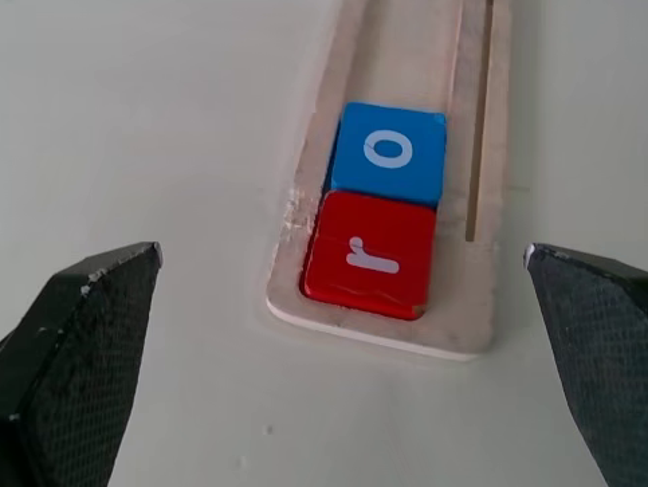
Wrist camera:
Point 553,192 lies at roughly 15.6 cm from the camera.
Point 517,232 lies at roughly 14.9 cm from the camera.
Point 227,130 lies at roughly 16.1 cm from the camera.
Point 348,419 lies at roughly 12.6 cm from the camera.
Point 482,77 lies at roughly 17.1 cm from the camera.
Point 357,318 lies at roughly 13.5 cm from the camera.
